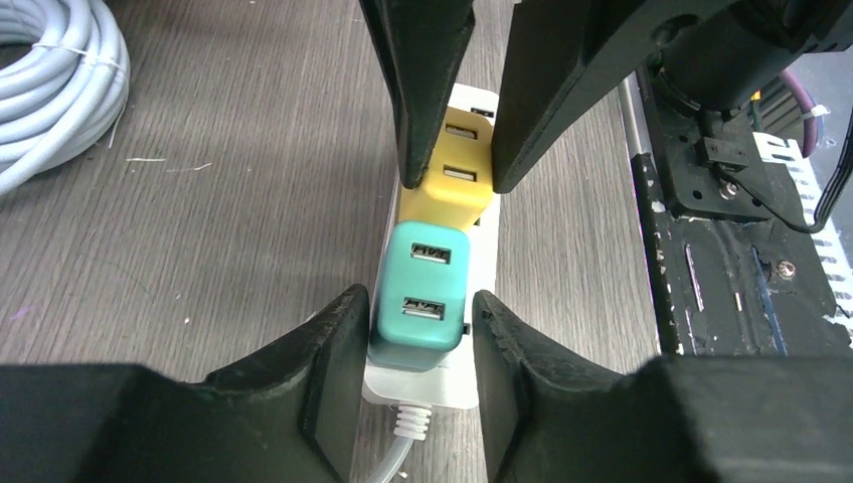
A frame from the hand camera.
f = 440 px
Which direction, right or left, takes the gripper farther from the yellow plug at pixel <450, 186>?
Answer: left
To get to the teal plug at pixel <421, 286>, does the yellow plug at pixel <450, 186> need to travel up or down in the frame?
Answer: down
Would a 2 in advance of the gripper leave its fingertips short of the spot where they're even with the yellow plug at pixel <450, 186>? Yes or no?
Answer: no
